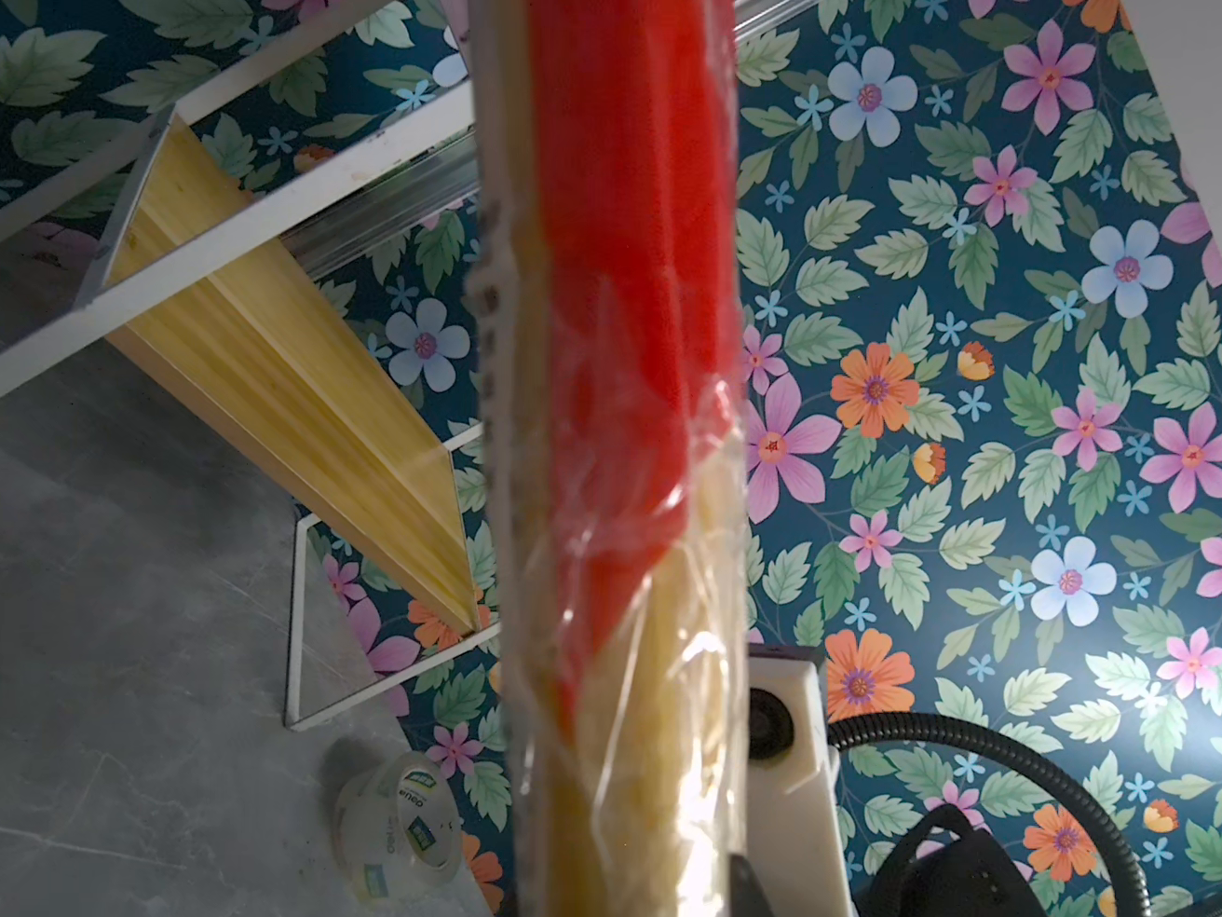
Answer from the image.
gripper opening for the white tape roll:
102 millimeters
